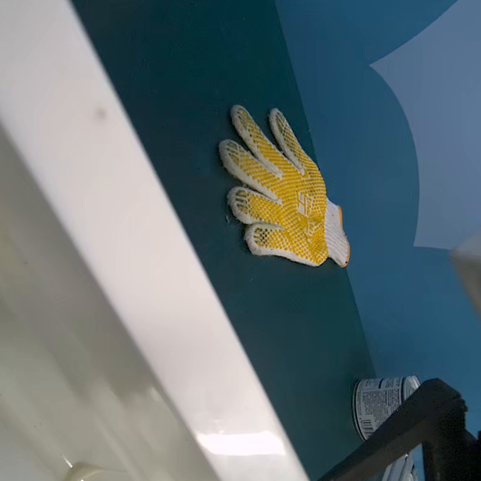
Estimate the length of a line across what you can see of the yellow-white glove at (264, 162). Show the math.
Physical size ≈ 15.8 cm
Edges: (239, 106), (310, 265)
Size in the image = √((310 - 239)² + (265 - 106)²) = 174 px
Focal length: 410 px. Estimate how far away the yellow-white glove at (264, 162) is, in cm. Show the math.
Depth = focal length · physical size / size in the image = 410 · 15.8 / 174 = 37.2 cm
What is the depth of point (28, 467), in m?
0.156
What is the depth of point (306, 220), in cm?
43.1
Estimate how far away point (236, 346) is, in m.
0.065
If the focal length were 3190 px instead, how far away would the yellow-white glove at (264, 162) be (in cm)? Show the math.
Depth = focal length · physical size / size in the image = 3190 · 15.8 / 174 = 289.7 cm
